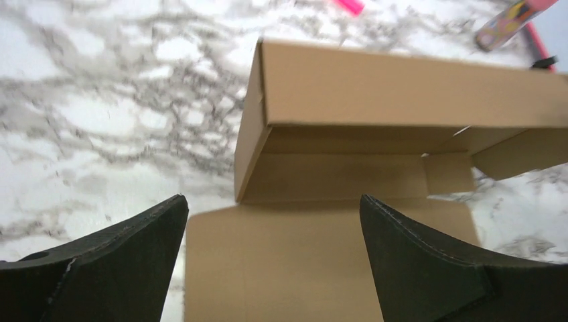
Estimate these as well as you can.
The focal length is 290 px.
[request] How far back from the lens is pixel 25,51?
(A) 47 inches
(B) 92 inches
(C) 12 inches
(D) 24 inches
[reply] (C)
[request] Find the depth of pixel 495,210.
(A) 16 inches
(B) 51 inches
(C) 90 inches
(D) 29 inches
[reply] (A)
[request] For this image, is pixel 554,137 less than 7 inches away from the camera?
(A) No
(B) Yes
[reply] (A)
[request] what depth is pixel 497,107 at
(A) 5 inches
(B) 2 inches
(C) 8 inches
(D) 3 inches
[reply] (C)
